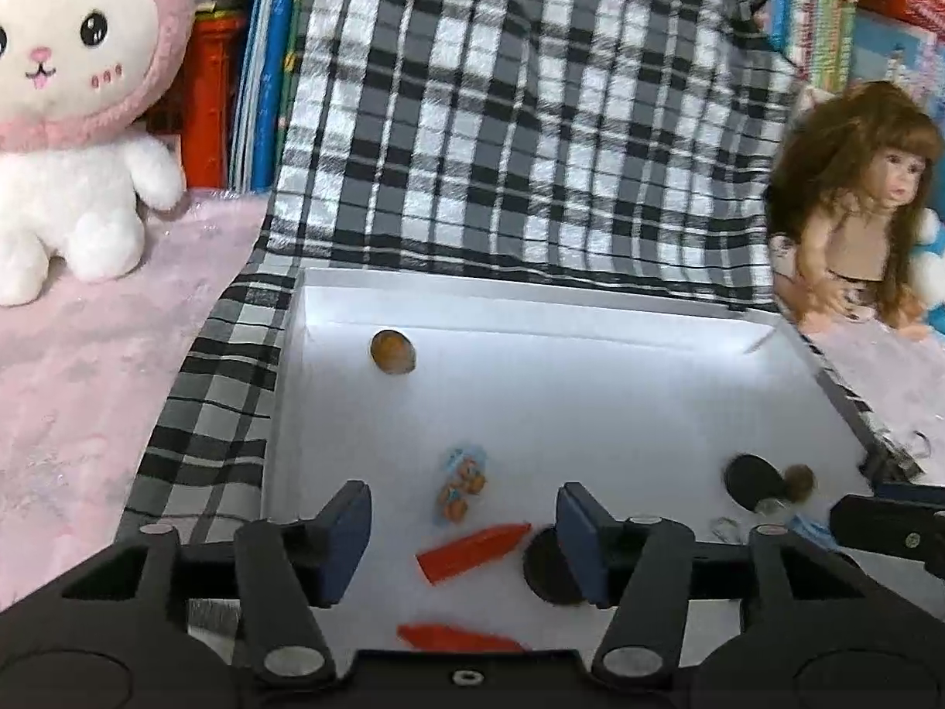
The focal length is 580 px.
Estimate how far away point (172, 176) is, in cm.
32.7
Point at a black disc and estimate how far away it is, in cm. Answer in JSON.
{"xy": [546, 570], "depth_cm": 20.1}
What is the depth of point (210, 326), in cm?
27.5
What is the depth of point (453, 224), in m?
0.390
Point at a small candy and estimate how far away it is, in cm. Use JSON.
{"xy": [391, 347], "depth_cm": 27.2}
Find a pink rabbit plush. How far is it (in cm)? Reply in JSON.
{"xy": [59, 22], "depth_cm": 19.4}
